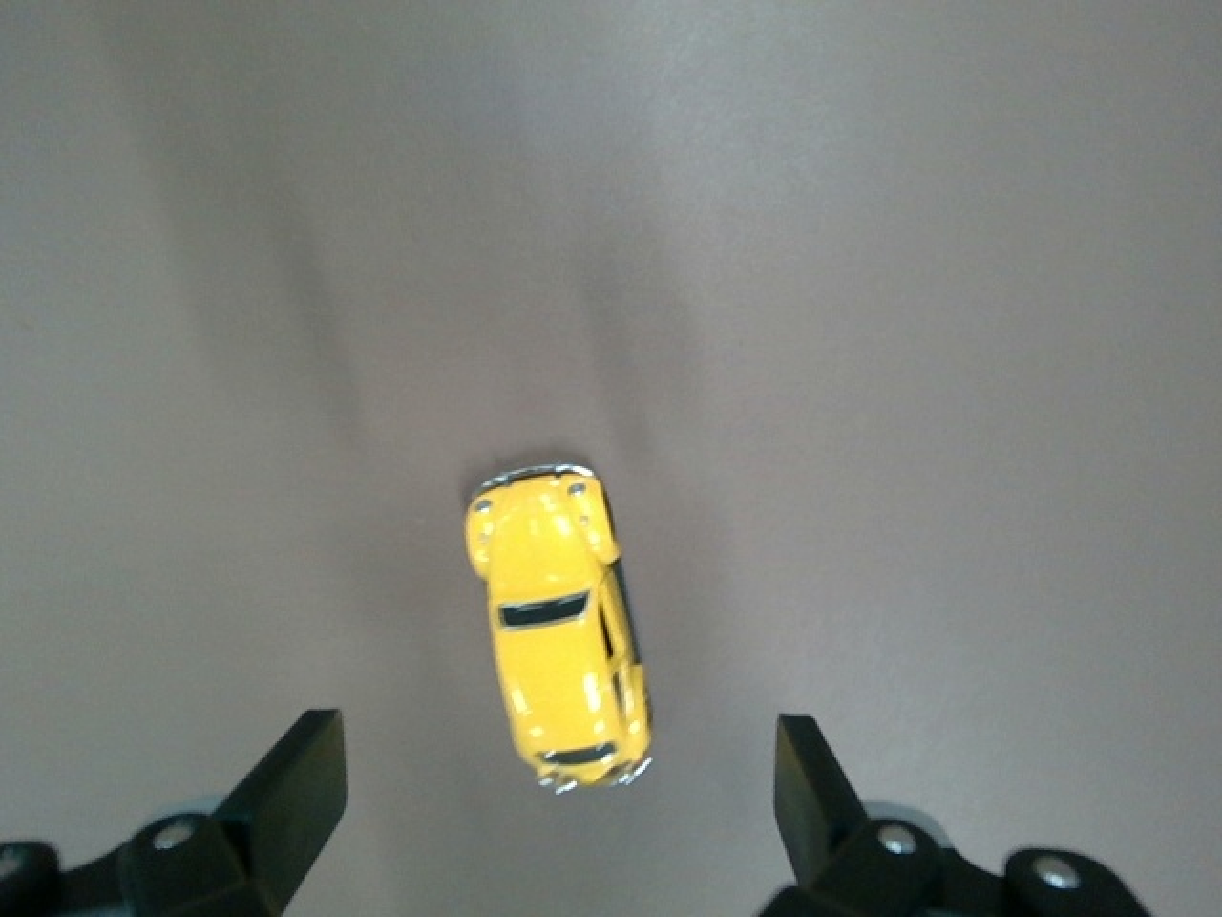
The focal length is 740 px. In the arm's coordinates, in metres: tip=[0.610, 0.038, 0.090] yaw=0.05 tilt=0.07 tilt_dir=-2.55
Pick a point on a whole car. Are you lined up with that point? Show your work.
Whole car: at (558, 627)
Going straight down, the gripper lands at: (588, 631)
Gap right in the picture ≈ -0.009 m
Gap up in the picture ≈ 0.001 m
Picture right, in the arm's axes = (cos(yaw), sin(yaw)) = (cos(0.05), sin(0.05)) = (0.999, 0.050)
Picture up, in the arm's axes = (-sin(yaw), cos(yaw)) = (-0.050, 0.999)
Move = gap right × picture right + gap up × picture up = -0.009 × (0.999, 0.050) + 0.001 × (-0.050, 0.999) = (-0.009, 0.001) m
New position = tip + move = (0.610, 0.038) + (-0.009, 0.001) = (0.601, 0.039) m
Length of the move = √((-0.009)² + 0.001²) = 0.009 m
Lined up (within 0.02 m)? 0.009 < 0.02, so yes
